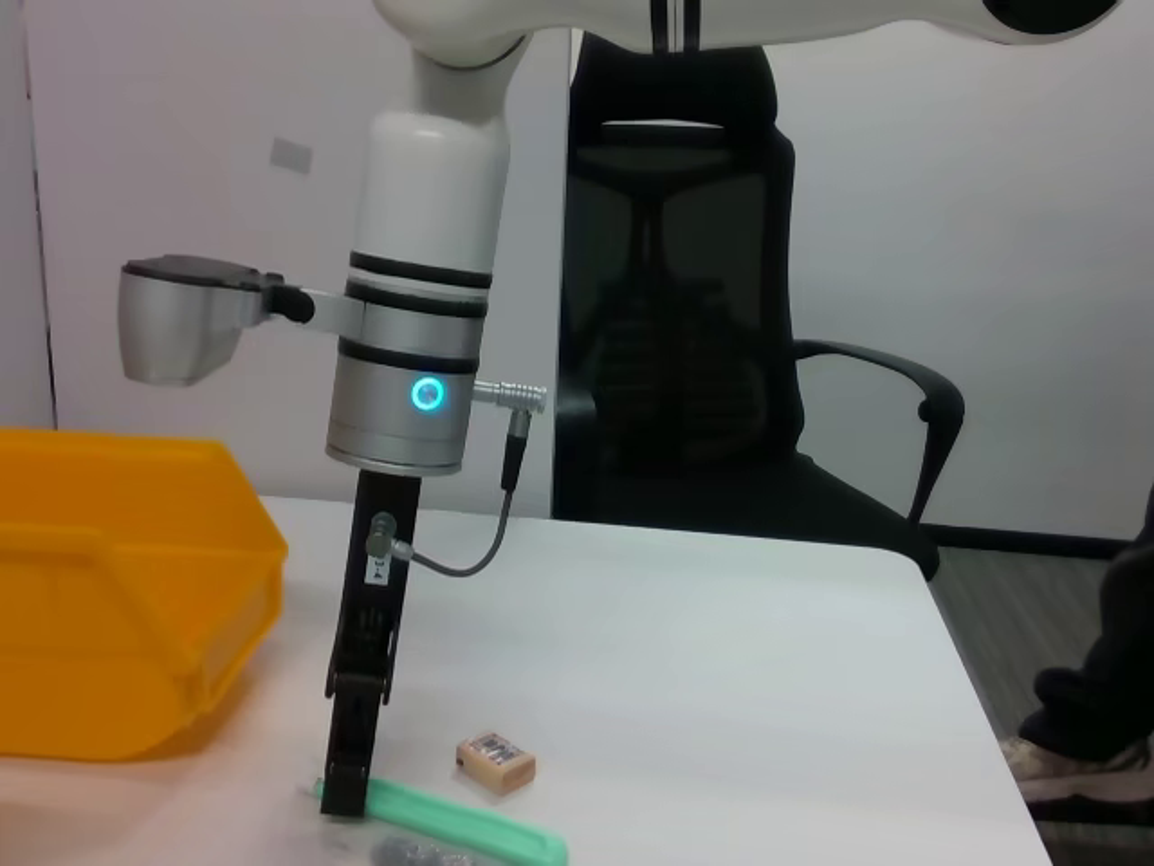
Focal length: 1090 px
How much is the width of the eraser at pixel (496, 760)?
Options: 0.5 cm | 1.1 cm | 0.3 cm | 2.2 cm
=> 2.2 cm
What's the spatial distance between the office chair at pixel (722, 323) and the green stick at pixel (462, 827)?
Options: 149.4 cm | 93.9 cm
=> 149.4 cm
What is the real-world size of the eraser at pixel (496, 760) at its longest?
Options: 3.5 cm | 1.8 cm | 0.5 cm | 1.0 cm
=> 3.5 cm
